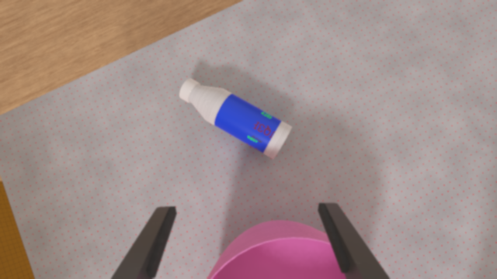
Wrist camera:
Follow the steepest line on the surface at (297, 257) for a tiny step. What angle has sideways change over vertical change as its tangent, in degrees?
Approximately 90 degrees.
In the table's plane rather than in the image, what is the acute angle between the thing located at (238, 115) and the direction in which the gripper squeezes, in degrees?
Approximately 31 degrees.
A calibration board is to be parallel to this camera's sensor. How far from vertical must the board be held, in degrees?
Approximately 82 degrees.
